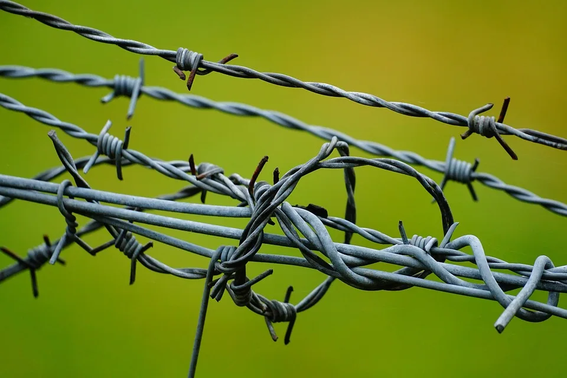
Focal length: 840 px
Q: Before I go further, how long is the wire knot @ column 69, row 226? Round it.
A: about 3 centimeters
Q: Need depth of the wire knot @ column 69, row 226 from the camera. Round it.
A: about 29 centimeters
